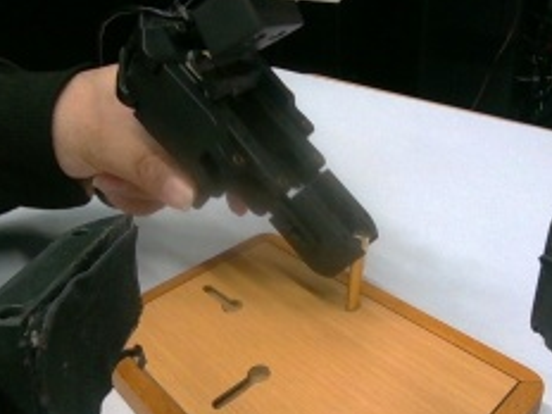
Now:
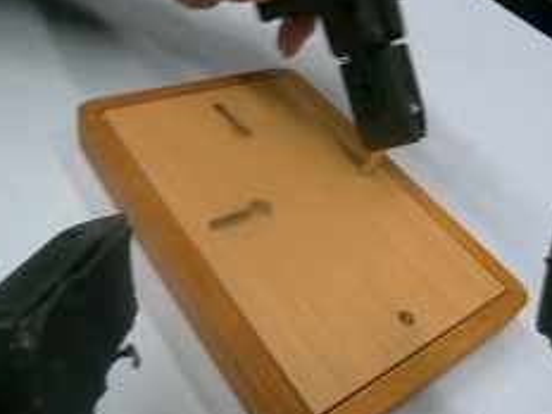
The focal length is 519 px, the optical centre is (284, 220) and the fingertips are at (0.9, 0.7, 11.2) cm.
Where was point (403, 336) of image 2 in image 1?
out of view
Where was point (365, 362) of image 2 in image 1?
out of view
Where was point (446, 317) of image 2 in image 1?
out of view
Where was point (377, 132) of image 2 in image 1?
[325, 265]
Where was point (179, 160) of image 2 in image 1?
[178, 350]
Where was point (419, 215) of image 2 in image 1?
[413, 332]
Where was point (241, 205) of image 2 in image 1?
[240, 376]
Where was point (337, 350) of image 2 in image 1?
out of view
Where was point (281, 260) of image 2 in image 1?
out of view
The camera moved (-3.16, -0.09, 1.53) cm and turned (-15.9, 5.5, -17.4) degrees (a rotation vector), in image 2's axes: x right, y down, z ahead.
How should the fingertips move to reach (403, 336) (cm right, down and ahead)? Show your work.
Same point in image 1: out of view, so can't triangulate
Depth ≈ 17.8 cm
Right of the camera = (x - centre x) · depth / focal length = (403 - 284) · 17.8 / 519 = 4.1 cm
Down from the camera = (y - centre y) · depth / focal length = (336 - 220) · 17.8 / 519 = 4.0 cm
Offset = (right, down, depth) - fingertips = (4.1, 4.0, 17.8) - (0.9, 0.7, 11.2) = (3.2, 3.3, 6.6) cm
Would the fingertips close on that exact spot? no
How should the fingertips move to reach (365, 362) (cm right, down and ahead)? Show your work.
Same point in image 1: out of view, so can't triangulate
Depth ≈ 16.8 cm
Right of the camera = (x - centre x) · depth / focal length = (365 - 284) · 16.8 / 519 = 2.6 cm
Down from the camera = (y - centre y) · depth / focal length = (362 - 220) · 16.8 / 519 = 4.6 cm
Offset = (right, down, depth) - fingertips = (2.6, 4.6, 16.8) - (0.9, 0.7, 11.2) = (1.7, 3.9, 5.6) cm
Would the fingertips close on that exact spot? no
